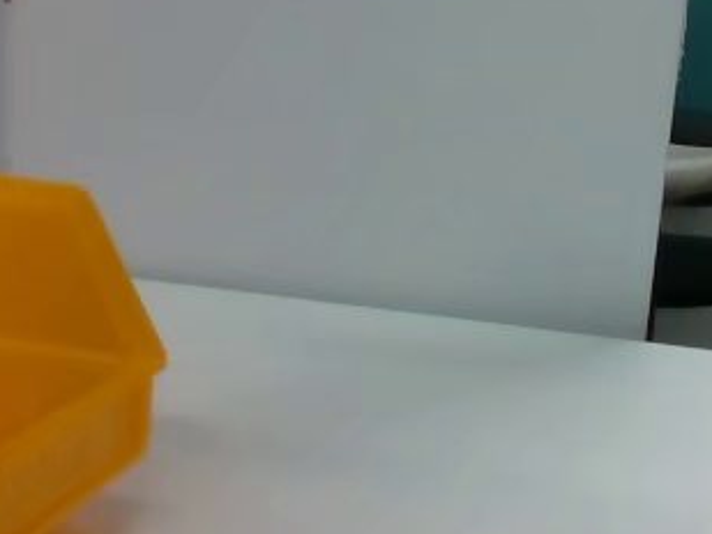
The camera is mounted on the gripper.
The scene depth at the white partition panel located at (367, 67) is eighty-two centimetres.
The point at (167, 300) is at a depth of eighty-three centimetres.
From the lens, the point at (538, 454) is about sixty-two centimetres away.
Of the point at (222, 139) and the point at (614, 456), the lower depth value goes to the point at (614, 456).
The point at (614, 394) sits seventy-one centimetres from the camera.
